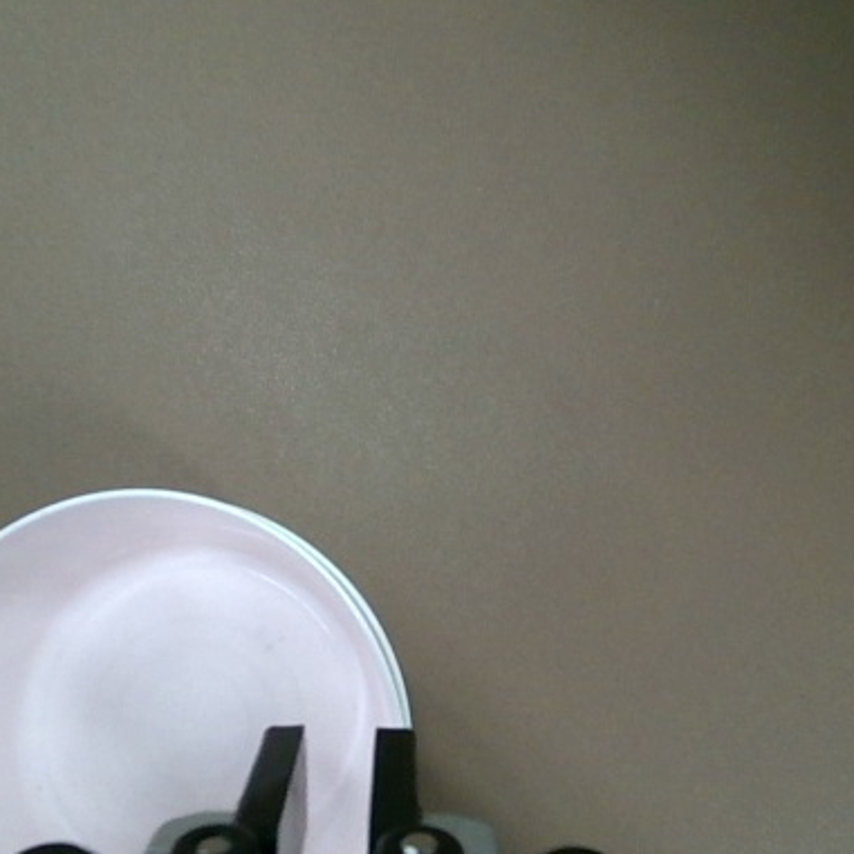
Query: Lateral offset, tool tip to the white bowl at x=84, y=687? Roughly is fine.
Result: 7 cm to the left
Query: Tell me the distance from the camera to the white bowl. Roughly is fine.
Result: About 23 cm
